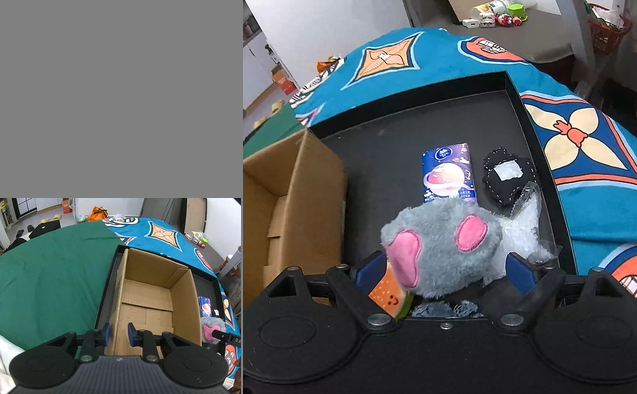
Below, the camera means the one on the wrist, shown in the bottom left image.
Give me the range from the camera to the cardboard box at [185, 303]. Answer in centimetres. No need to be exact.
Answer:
20 cm
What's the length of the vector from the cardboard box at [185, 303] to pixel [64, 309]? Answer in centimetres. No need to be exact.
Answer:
26 cm
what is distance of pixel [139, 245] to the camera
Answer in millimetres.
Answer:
364 mm
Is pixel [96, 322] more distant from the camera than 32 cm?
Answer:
no
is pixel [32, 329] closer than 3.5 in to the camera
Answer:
no
